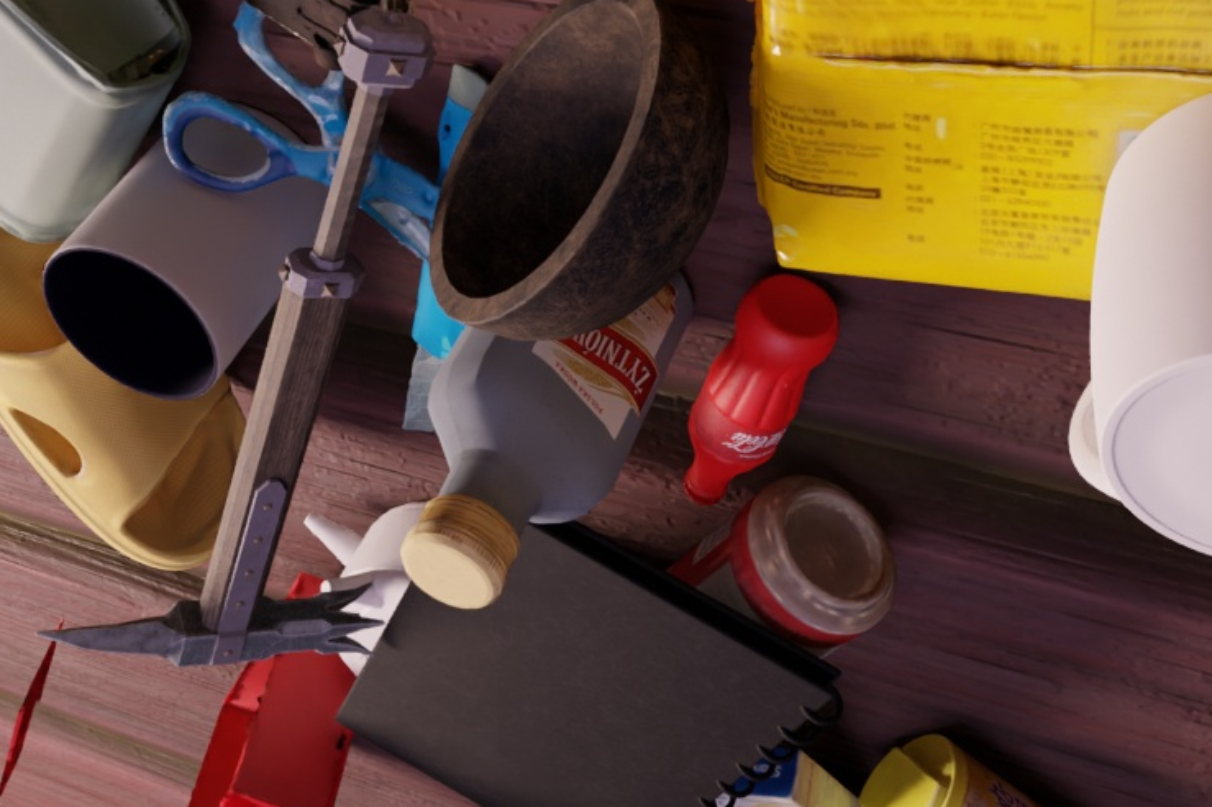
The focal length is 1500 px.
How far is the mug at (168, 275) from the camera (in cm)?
61.9
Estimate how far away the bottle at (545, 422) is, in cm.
52.8
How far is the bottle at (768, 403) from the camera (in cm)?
57.8
